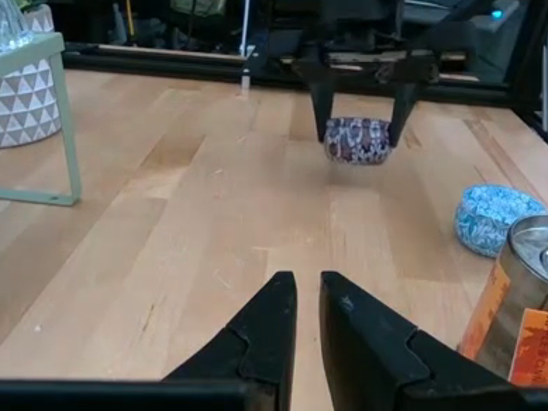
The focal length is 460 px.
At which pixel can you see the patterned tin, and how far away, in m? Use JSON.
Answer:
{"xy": [358, 140], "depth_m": 0.417}

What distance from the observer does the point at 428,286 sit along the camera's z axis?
33.5 centimetres

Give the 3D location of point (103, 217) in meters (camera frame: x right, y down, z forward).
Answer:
(-0.143, 0.010, 0.378)

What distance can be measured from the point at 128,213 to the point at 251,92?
37.6 cm

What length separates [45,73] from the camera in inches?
18.73

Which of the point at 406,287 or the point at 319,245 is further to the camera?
the point at 319,245

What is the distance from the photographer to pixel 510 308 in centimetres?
22.3

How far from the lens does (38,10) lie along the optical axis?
0.465 m

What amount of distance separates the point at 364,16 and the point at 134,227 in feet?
0.824

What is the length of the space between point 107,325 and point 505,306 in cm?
22.4

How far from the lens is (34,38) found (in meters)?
0.308

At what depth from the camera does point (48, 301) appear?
29.0cm

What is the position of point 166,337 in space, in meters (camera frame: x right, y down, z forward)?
(-0.065, 0.080, 0.274)

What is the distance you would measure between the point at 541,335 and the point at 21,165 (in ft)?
1.487

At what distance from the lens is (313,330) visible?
28.8 centimetres

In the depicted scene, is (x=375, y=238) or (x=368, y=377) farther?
(x=375, y=238)

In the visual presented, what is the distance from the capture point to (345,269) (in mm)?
343

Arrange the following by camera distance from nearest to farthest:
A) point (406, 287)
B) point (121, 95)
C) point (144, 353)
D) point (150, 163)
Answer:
point (144, 353) < point (406, 287) < point (150, 163) < point (121, 95)
